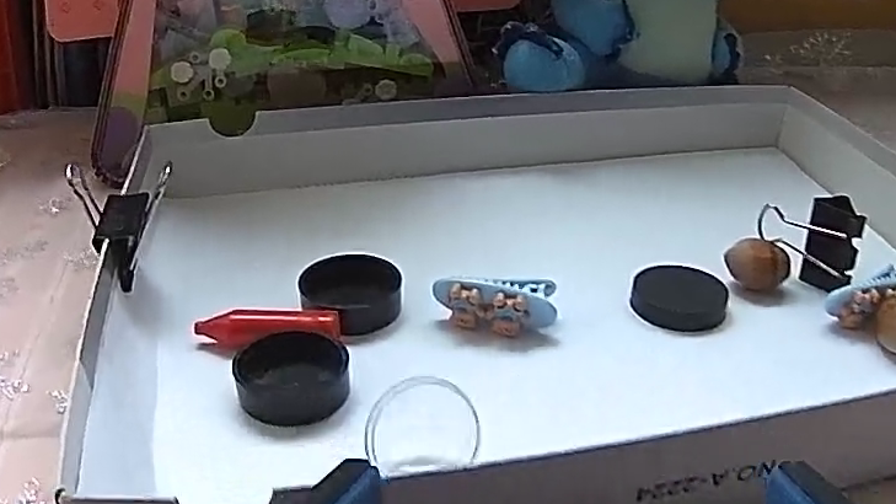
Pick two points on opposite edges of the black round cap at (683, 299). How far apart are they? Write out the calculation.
Actual size: about 3.3 cm
Edges: (630, 292), (726, 306)
Size in pixels = sqrt((726 - 630)^2 + (306 - 292)^2) = 97 px
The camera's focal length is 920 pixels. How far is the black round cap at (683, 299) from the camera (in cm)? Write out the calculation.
Depth = focal length * actual size / size in pixels = 920 * 3.3 / 97 = 31.3 cm
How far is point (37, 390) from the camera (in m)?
0.242
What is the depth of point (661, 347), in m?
0.293
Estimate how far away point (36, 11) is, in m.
0.422
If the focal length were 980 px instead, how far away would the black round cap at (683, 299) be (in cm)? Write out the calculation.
Depth = focal length * actual size / size in pixels = 980 * 3.3 / 97 = 33.3 cm
